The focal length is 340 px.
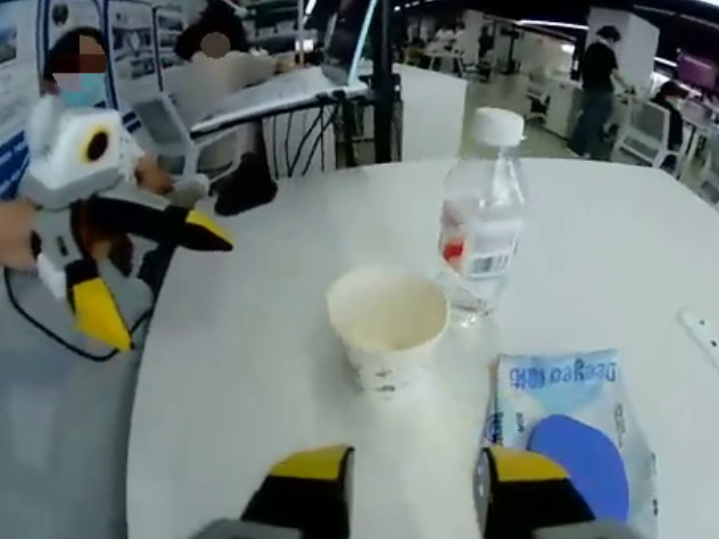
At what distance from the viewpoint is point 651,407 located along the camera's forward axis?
0.589 feet

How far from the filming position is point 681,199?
0.500 m

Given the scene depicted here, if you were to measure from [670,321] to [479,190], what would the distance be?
0.940 ft

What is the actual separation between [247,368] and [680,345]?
1.393 ft

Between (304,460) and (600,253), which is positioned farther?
(600,253)

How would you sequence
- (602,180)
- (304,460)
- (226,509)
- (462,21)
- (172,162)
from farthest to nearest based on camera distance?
(462,21) → (172,162) → (602,180) → (226,509) → (304,460)

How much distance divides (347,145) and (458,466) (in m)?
1.733

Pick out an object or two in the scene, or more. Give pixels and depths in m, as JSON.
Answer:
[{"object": "blue packet", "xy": [576, 426], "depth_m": 0.174}, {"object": "paper cup", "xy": [387, 328], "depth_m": 0.220}]

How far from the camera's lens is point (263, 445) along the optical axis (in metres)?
0.205

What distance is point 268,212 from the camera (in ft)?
1.517

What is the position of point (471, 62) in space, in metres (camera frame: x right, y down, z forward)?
(1.630, -3.399, 4.425)

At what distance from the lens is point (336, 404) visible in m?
0.227

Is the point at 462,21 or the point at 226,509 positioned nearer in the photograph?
the point at 226,509

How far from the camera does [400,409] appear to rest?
220 mm

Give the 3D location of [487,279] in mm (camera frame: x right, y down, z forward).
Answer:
(94, 6, 233)

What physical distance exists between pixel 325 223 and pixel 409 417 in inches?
10.80

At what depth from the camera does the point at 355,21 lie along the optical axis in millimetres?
420

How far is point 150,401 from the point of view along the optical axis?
0.235 meters
